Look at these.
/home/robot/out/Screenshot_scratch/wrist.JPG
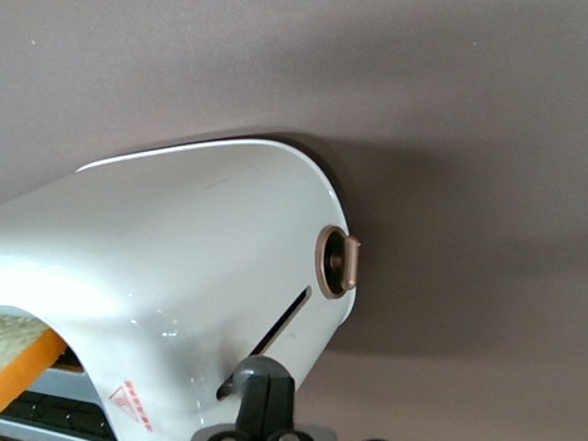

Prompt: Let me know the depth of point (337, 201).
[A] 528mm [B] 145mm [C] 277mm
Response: [C] 277mm

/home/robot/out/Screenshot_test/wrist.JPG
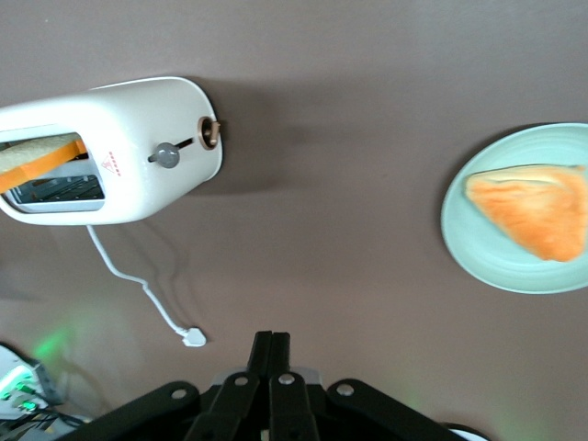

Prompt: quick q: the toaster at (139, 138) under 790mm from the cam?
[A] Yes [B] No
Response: [A] Yes

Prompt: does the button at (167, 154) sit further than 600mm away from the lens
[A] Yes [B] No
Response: [B] No

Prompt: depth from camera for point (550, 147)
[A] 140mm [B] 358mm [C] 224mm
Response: [B] 358mm

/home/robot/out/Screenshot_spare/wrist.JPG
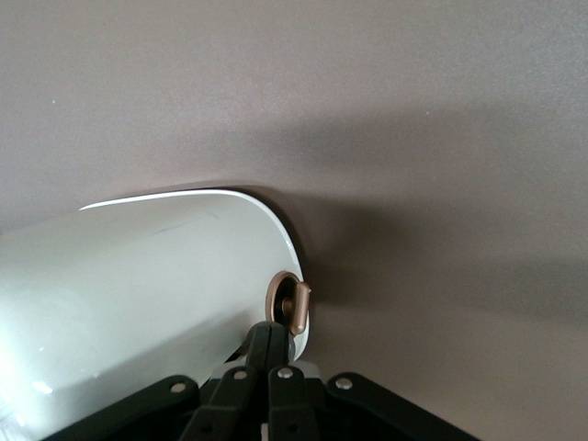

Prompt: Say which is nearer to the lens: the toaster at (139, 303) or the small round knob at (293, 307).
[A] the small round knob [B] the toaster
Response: [B] the toaster

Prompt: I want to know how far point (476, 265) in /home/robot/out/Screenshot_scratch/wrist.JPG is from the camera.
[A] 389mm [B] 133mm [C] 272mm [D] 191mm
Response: [C] 272mm

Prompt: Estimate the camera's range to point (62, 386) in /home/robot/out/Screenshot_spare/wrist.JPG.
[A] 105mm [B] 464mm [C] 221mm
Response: [A] 105mm

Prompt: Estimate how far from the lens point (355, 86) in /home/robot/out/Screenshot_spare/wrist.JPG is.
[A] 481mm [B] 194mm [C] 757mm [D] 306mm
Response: [B] 194mm

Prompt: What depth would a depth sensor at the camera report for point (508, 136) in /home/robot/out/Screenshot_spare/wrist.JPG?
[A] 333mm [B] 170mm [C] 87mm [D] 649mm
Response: [B] 170mm

